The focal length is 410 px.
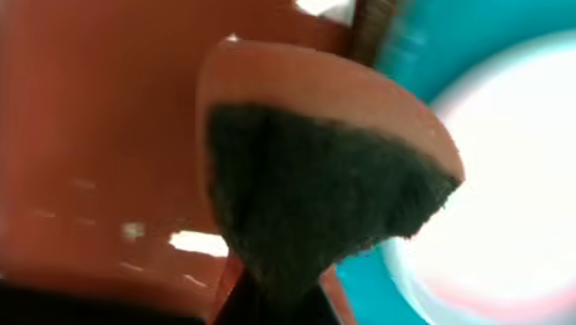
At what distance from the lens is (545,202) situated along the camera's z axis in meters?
0.229

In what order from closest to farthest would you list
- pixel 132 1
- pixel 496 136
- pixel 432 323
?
pixel 132 1 < pixel 496 136 < pixel 432 323

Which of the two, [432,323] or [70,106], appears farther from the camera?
[432,323]

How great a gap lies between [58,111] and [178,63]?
0.068m

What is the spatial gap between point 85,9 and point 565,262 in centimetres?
29.5

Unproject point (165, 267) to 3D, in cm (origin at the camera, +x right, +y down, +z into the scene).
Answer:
(-7.0, 6.0, 23.5)

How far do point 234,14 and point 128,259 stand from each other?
0.148 meters

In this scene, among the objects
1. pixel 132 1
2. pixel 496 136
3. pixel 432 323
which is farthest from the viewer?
pixel 432 323

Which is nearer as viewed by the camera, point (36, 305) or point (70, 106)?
point (70, 106)

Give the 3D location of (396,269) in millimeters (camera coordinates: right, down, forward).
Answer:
(64, 63, 244)

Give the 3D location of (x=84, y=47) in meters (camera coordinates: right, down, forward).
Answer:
(-0.099, -0.056, 0.192)

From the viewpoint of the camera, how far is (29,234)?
22.6 cm

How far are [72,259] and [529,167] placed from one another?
259mm

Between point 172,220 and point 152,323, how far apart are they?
70mm

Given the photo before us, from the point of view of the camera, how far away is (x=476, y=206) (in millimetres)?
231

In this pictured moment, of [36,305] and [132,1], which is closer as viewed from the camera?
[132,1]

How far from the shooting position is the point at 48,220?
223mm

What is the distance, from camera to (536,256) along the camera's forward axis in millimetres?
241

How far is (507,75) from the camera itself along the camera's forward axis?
20.6 cm

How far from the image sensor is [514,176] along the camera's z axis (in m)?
0.223

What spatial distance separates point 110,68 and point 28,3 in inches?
1.85

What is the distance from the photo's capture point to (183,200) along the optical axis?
221mm

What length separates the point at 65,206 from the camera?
0.221 meters
